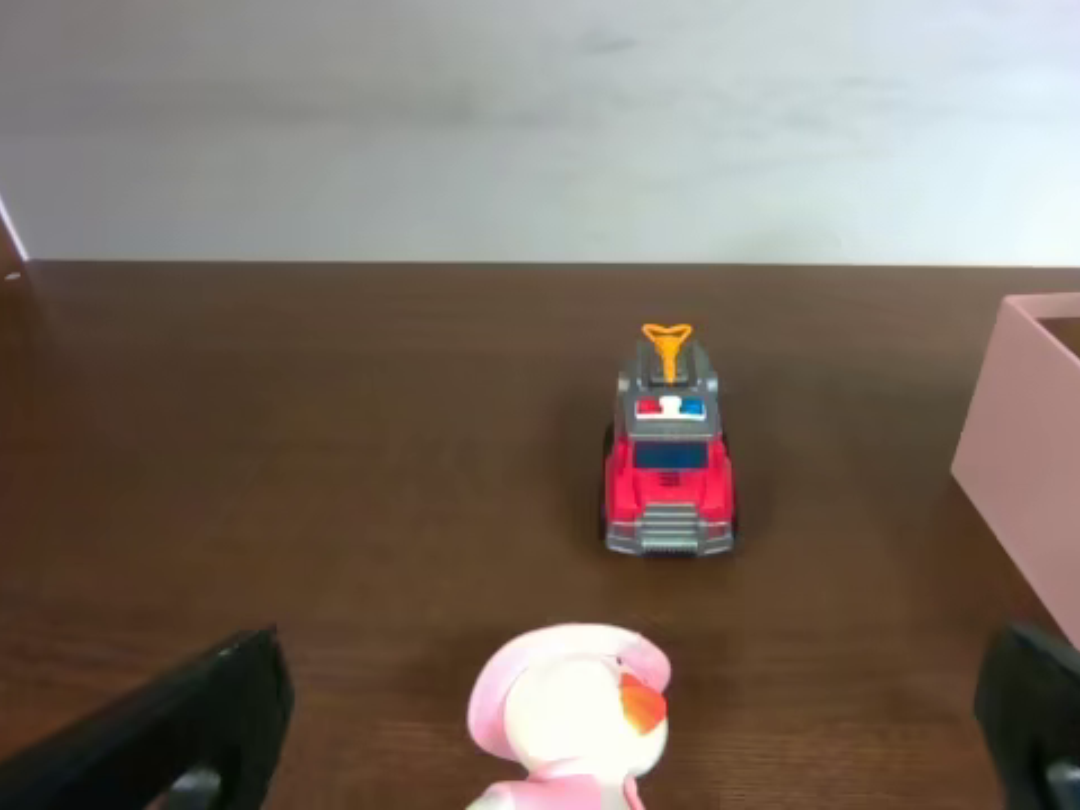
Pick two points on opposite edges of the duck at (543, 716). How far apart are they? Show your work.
True span ≈ 6.9 cm
Opposite edges: (466, 716), (667, 716)
Span in pixels = 667 − 466 = 201 px
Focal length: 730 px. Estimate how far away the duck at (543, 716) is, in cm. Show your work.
Depth = focal length × true span / span in pixels = 730 × 6.9 / 201 = 25.1 cm
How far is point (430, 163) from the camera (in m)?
0.59
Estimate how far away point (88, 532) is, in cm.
35.9
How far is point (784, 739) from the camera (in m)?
0.27
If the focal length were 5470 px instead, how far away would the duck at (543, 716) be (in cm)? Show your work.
Depth = focal length × true span / span in pixels = 5470 × 6.9 / 201 = 187.8 cm
